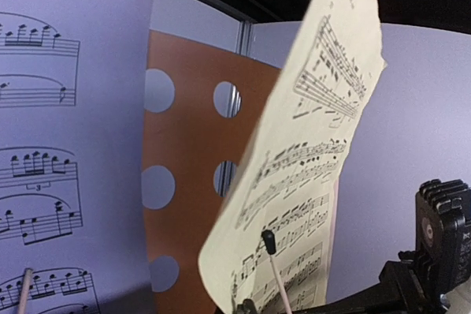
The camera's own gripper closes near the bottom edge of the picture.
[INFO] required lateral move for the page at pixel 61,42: left
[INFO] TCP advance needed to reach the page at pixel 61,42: 0.023 m
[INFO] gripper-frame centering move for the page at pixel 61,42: left 0.064 m, up 0.099 m
